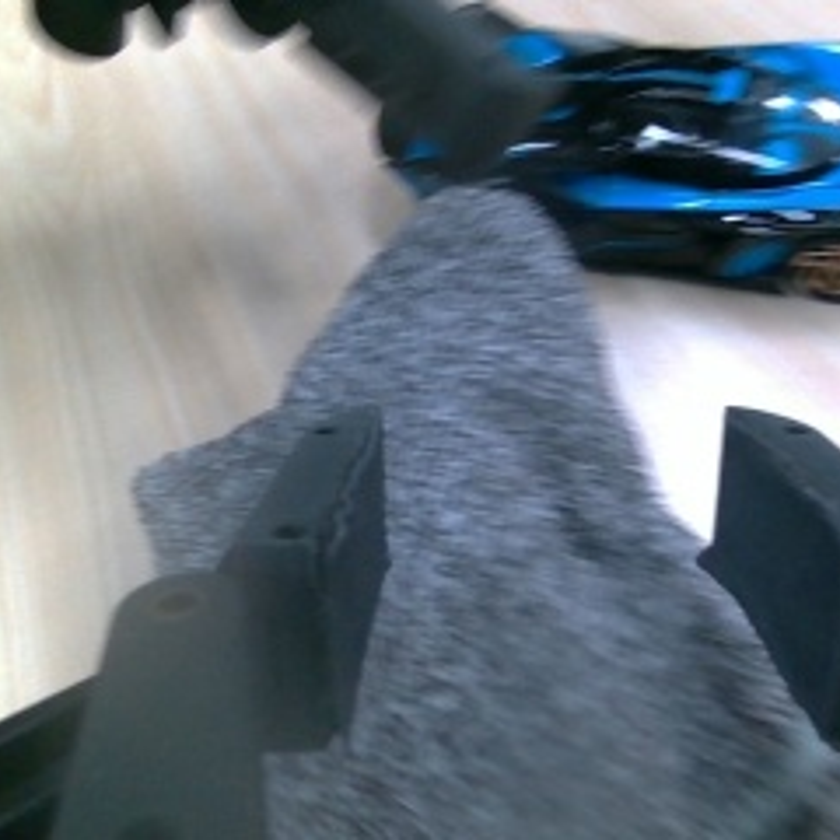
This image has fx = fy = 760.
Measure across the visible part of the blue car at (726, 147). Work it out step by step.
Actual size ≈ 5.8 cm
Edge pixels: (716, 278), (734, 48)
Size in the image = √((734 − 716)² + (278 − 48)²) = 231 px
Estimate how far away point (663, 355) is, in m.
0.182
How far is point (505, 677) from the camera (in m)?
0.134
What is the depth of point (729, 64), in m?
0.180
